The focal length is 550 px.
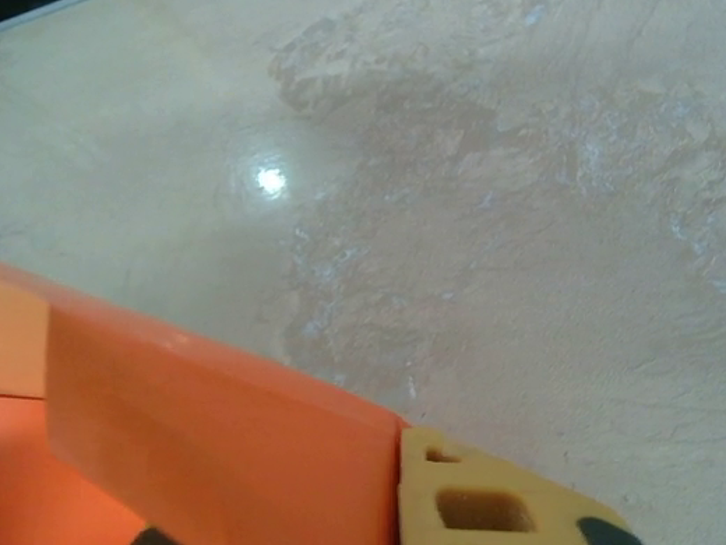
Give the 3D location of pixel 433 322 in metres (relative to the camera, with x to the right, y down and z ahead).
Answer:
(0.034, 0.023, 0.261)

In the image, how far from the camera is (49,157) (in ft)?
1.481

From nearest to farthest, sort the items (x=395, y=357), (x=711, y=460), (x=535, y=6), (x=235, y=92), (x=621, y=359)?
(x=711, y=460), (x=621, y=359), (x=395, y=357), (x=535, y=6), (x=235, y=92)

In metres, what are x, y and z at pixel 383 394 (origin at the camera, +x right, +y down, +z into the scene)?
(0.010, 0.057, 0.258)

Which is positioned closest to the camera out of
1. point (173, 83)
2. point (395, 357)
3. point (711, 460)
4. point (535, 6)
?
point (711, 460)

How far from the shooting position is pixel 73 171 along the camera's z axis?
1.413 feet

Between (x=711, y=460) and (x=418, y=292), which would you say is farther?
(x=418, y=292)

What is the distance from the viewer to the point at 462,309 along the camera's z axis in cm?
25.7

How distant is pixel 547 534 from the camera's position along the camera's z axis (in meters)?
0.061

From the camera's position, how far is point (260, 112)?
365mm

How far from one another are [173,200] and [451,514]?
13.27 inches

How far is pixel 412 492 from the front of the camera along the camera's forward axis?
71 millimetres

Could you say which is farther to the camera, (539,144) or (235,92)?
(235,92)

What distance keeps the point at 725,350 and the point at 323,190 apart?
0.697 feet

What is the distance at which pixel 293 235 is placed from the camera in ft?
1.034

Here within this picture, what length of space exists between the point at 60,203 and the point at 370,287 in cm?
27.7

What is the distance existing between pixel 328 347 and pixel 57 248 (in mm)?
243

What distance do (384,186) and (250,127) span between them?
0.383ft

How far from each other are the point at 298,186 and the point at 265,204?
0.023m

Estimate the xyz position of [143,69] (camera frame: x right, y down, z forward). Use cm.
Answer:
(-17.6, -16.3, 44.3)

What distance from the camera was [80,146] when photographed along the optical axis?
1.442 ft

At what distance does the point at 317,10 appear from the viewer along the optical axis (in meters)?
0.380

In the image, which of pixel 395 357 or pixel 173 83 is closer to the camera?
pixel 395 357
